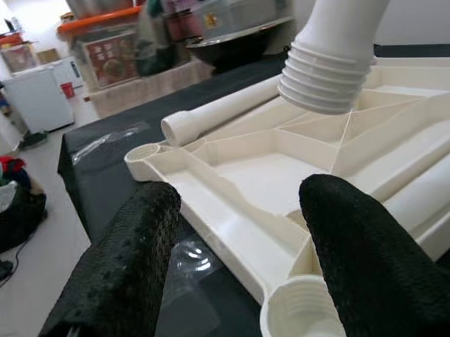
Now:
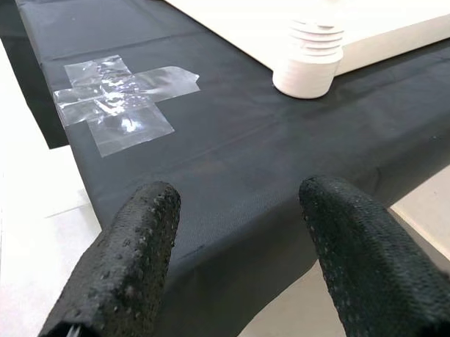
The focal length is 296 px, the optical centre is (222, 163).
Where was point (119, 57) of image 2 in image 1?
hidden
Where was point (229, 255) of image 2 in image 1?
out of view
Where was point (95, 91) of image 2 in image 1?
hidden
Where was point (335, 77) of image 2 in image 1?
hidden
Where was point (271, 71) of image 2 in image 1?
hidden
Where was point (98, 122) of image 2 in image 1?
hidden
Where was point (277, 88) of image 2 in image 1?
hidden
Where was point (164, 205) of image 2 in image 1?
on the gripper
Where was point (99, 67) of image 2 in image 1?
hidden
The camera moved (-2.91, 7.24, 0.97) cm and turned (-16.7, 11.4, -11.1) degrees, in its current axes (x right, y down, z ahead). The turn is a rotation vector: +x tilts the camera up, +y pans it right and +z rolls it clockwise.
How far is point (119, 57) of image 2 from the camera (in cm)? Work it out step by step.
In image 1: hidden, so can't triangulate
Depth: about 30.5 cm
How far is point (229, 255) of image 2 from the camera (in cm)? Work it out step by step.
In image 1: out of view, so can't triangulate
Depth: about 15.8 cm
